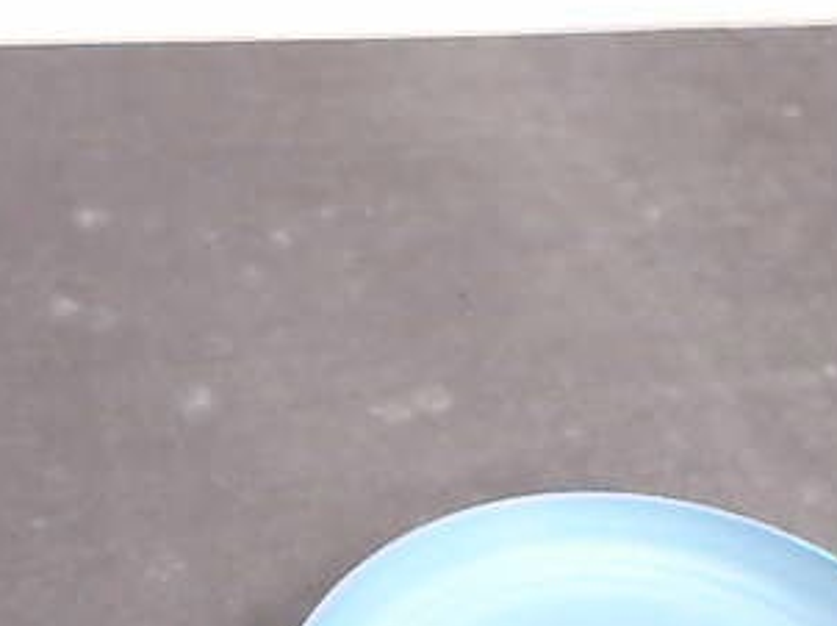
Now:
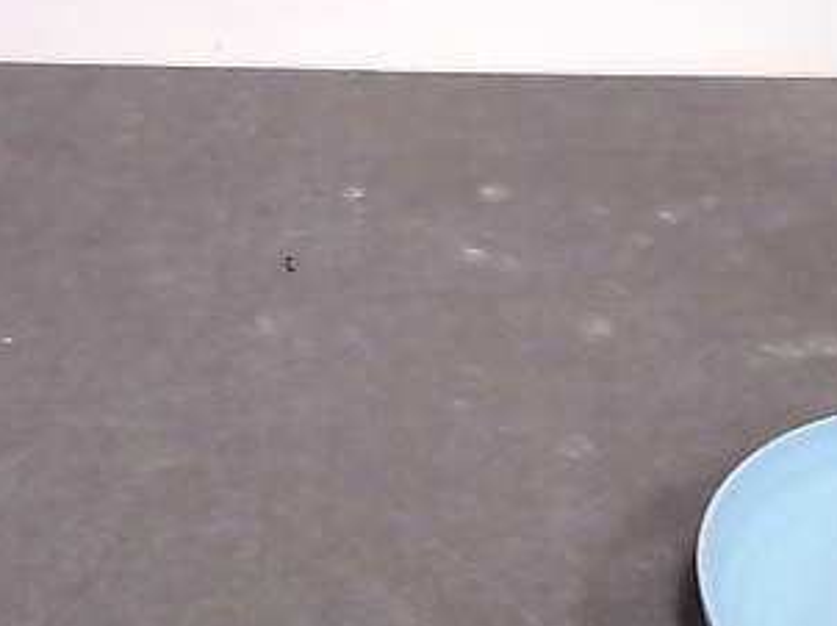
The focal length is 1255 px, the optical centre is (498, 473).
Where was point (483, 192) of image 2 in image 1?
[79, 218]
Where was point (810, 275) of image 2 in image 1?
[422, 307]
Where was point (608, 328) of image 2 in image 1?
[209, 399]
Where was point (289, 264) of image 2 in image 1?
out of view
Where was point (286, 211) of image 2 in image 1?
out of view
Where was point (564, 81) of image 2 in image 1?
[177, 52]
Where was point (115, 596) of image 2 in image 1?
out of view
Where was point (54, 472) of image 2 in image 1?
out of view
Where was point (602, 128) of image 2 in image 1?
[217, 118]
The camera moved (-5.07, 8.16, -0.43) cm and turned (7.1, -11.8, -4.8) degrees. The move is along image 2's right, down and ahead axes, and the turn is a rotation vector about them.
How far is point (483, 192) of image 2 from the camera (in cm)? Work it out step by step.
In image 1: (79, 218)
Lens distortion: small
Corrected for the turn = (79, 218) rotated by (-7.1, 11.8, 4.8) degrees = (371, 363)
Parallax in y = 363 - 192 = 171 px
Pixels from centre = 363 - 473 = -110 px
Depth = (focal length * move down - pixels from centre * move ahead) / parallax = (1255 * 8.16 - (-110) * (-0.43)) / 171 = (10240.8 - 47.3) / 171 = 10193.5 / 171 = 59.6 cm
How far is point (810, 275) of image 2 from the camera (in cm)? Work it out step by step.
In image 1: (422, 307)
Lens distortion: small
Corrected for the turn = (422, 307) rotated by (-7.1, 11.8, 4.8) degrees = (689, 468)
Parallax in y = 468 - 275 = 193 px
Pixels from centre = 468 - 473 = -5 px
Depth = (focal length * move down - pixels from centre * move ahead) / parallax = (1255 * 8.16 - (-5) * (-0.43)) / 193 = (10240.8 - 2.15) / 193 = 10238.65 / 193 = 53.0 cm
